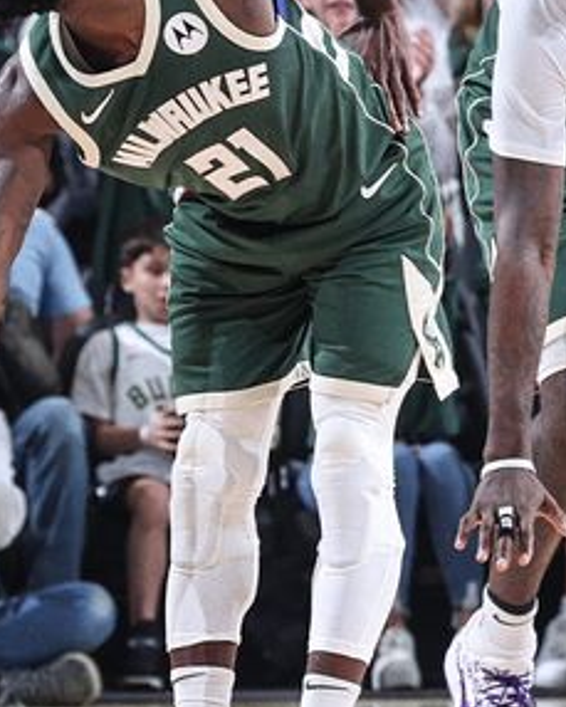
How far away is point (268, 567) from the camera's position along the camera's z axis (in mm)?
15810

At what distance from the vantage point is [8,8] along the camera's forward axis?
8.58 m

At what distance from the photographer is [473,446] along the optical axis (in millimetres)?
16725

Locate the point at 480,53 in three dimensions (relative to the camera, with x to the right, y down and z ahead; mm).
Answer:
(360, -547, 10569)

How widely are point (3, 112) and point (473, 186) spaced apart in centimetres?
183

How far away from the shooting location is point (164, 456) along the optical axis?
15.7 metres

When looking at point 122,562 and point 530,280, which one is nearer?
point 530,280

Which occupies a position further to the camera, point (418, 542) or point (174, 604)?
point (418, 542)

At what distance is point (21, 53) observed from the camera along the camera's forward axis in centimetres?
872

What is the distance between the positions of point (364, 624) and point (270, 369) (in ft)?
1.70

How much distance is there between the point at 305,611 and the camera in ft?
51.5

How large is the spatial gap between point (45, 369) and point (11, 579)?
57 centimetres

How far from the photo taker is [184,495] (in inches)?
368

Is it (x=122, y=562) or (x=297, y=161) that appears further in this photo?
(x=122, y=562)

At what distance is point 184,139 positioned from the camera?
884 cm

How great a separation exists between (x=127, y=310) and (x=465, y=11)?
7.49 feet

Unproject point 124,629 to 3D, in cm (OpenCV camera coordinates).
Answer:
(-43, 74, 1567)

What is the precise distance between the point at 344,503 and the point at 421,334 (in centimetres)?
38

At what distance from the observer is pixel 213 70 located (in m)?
8.73

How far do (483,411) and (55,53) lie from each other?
812 cm

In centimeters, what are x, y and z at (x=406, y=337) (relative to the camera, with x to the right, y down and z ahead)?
(20, -3, 925)
